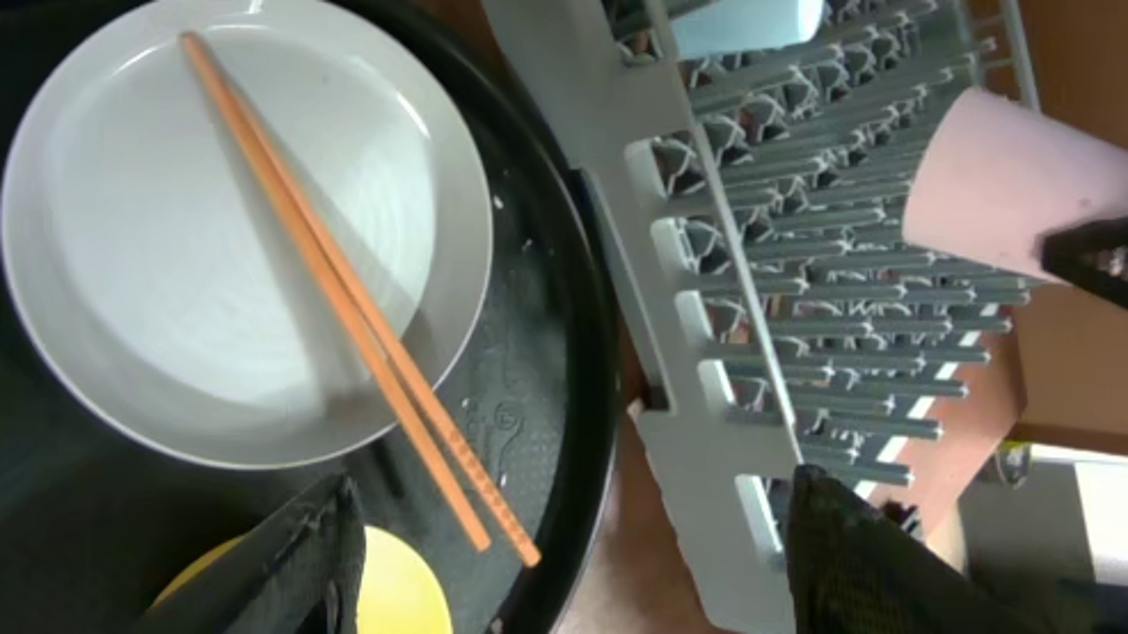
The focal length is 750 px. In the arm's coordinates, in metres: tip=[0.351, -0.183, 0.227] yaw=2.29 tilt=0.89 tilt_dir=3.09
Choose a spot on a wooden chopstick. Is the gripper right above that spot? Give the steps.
Wooden chopstick: pixel (337, 278)
Spot straight below the gripper: (164, 399)
Gap right in the picture: about 0.059 m
Gap up in the picture: about 0.048 m
Picture right, in the arm's axes = (cos(yaw), sin(yaw)) = (cos(2.29), sin(2.29)) = (-0.659, 0.752)
Picture up, in the arm's axes = (-sin(yaw), cos(yaw)) = (-0.752, -0.659)
Move = gap right * picture right + gap up * picture up = 0.059 * (-0.659, 0.752) + 0.048 * (-0.752, -0.659) = (-0.075, 0.013) m
Target = tip + move = (0.351, -0.183) + (-0.075, 0.013) = (0.276, -0.170) m
Length of the move = sqrt((-0.075)^2 + 0.013^2) = 0.076 m
Lined up (within 0.02 m)? 0.076 >= 0.02, so no
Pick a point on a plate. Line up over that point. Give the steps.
Plate: pixel (170, 303)
Spot straight below the gripper: (164, 399)
Gap right in the picture: about 0.000 m
Gap up in the picture: about 0.035 m
Picture right, in the arm's axes = (cos(yaw), sin(yaw)) = (cos(2.29), sin(2.29)) = (-0.659, 0.752)
Picture up, in the arm's axes = (-sin(yaw), cos(yaw)) = (-0.752, -0.659)
Move = gap right * picture right + gap up * picture up = 0.000 * (-0.659, 0.752) + 0.035 * (-0.752, -0.659) = (-0.026, -0.023) m
Target = tip + move = (0.351, -0.183) + (-0.026, -0.023) = (0.325, -0.206) m
Length of the move = sqrt((-0.026)^2 + (-0.023)^2) = 0.035 m
Lined up already (within 0.02 m)? 0.035 >= 0.02, so no
